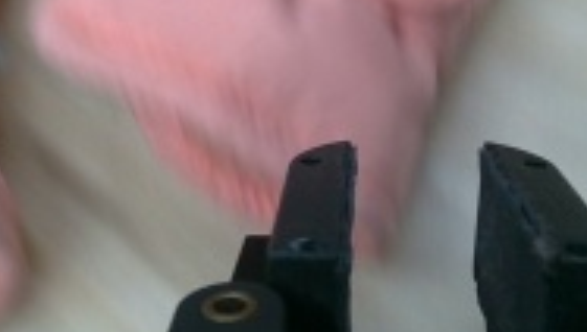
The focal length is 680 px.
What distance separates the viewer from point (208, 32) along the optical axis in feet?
0.506

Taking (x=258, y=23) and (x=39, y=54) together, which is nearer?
(x=258, y=23)

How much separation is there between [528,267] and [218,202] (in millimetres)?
104

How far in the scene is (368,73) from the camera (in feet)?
0.514

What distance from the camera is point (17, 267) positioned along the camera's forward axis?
0.167m

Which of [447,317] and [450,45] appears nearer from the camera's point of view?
[447,317]

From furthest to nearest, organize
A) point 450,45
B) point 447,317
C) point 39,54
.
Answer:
point 39,54, point 450,45, point 447,317

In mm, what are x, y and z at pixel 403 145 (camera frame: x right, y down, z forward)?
(26, -5, 158)

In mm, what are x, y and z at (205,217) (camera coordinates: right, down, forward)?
(-21, 12, 169)

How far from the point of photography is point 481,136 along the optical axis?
167 millimetres

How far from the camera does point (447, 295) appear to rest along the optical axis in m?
0.153

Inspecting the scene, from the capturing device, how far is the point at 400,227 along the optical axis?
0.161m

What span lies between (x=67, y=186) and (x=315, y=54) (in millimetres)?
72

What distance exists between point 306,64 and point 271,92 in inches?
0.44

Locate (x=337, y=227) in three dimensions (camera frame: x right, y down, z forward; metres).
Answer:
(0.005, 0.007, 0.079)

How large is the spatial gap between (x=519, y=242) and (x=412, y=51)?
0.093m

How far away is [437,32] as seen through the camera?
0.168 metres

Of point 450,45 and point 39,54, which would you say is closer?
point 450,45

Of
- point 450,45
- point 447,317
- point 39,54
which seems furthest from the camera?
point 39,54

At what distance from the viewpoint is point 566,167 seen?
160mm

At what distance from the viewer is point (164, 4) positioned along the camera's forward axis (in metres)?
0.158

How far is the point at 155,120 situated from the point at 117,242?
0.103 feet

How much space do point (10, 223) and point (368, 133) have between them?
0.087 meters
